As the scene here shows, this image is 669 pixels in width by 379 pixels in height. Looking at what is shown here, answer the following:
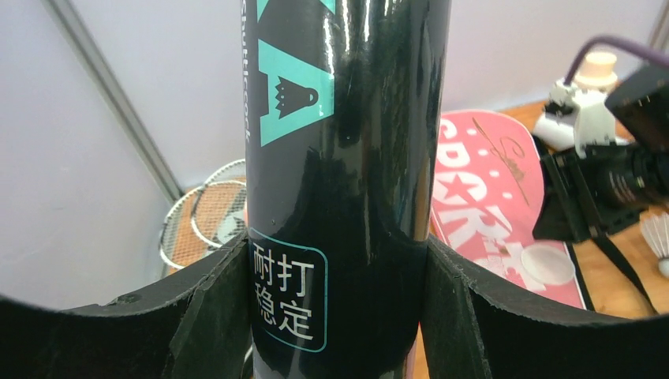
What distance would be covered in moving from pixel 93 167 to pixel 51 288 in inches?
8.25

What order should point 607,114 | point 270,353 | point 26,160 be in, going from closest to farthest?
point 270,353, point 607,114, point 26,160

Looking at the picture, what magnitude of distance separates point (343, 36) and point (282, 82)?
19mm

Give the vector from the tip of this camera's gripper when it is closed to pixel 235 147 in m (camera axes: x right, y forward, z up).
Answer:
(-0.238, 0.624, 0.121)

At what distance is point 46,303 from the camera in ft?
1.29

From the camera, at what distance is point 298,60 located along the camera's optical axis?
8.4cm

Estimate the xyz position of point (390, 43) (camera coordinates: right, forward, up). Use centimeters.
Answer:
(1.2, 8.2, 3.6)

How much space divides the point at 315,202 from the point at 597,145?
376mm

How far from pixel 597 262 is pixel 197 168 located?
77.7cm

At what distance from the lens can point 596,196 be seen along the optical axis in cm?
34.1

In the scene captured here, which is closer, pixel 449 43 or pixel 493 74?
pixel 449 43

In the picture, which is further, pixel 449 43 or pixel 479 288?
pixel 449 43

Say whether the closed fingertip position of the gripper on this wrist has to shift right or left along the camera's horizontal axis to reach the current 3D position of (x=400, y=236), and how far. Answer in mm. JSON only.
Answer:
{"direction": "right", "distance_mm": 18}

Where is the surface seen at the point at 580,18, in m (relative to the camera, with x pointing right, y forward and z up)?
(0.528, 0.743, 0.384)

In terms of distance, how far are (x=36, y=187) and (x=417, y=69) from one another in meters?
0.52

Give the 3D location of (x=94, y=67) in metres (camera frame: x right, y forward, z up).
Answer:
(-0.437, 0.596, 0.222)

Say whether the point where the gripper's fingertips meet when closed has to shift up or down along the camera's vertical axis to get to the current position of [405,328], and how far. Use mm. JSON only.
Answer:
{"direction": "down", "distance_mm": 26}

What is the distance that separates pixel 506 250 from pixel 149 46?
2.287 feet

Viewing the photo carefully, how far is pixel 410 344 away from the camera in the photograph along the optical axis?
0.372 feet

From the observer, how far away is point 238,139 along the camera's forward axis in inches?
30.04

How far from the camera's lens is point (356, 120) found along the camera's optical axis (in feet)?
0.28

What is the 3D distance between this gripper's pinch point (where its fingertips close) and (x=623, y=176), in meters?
0.32

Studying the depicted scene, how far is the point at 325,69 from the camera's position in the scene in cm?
8.3

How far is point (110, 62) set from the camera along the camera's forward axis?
61.7cm

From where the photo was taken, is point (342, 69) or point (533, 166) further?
point (533, 166)

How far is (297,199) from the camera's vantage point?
0.300ft

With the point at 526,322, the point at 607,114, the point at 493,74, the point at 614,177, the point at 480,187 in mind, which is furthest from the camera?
the point at 493,74
